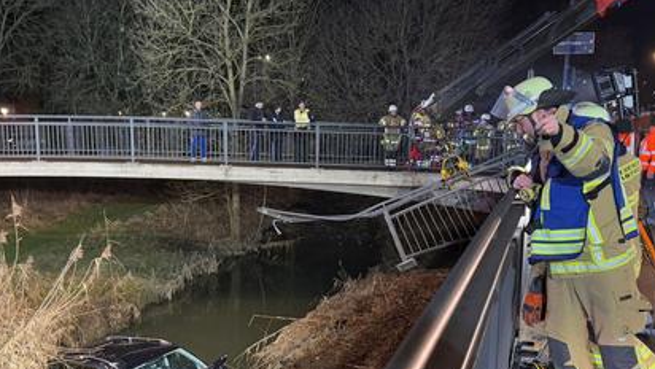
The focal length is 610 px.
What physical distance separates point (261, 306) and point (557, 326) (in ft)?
38.7

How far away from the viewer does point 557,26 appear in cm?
1217

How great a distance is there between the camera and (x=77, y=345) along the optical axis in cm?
1134

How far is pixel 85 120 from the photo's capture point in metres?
16.4

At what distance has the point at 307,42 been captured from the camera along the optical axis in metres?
21.4

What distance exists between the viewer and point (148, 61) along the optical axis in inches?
721

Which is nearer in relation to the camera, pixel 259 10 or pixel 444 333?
pixel 444 333

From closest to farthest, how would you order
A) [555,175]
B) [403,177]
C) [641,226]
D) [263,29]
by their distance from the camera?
[555,175]
[641,226]
[403,177]
[263,29]

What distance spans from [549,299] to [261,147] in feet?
40.7

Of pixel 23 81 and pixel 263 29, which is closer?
pixel 263 29

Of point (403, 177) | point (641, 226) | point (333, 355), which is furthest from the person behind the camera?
point (403, 177)

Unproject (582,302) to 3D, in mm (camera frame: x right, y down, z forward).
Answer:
(1393, 649, 3420)

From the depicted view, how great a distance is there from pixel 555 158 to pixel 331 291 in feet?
39.1

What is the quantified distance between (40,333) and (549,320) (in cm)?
842

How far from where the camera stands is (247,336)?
12.9 meters

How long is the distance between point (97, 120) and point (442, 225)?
9.62m

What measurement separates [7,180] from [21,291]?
12672mm

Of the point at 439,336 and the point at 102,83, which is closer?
the point at 439,336

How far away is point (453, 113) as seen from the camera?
16.0 m

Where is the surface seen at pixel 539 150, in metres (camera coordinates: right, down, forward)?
(1.24, -0.20, 3.66)

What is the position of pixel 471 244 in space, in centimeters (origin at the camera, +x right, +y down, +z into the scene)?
(58, 24, 249)

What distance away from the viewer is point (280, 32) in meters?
18.7

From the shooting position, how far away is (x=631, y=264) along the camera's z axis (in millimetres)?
3372
